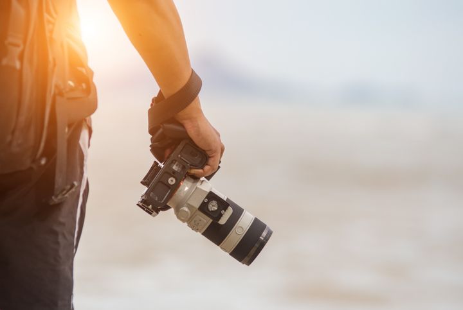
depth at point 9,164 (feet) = 4.8
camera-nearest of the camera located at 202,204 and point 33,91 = point 33,91
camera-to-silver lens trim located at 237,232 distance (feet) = 6.3
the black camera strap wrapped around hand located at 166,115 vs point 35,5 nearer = point 35,5
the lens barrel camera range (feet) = 6.3
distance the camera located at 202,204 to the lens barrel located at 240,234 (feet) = 0.3
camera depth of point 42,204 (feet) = 5.0
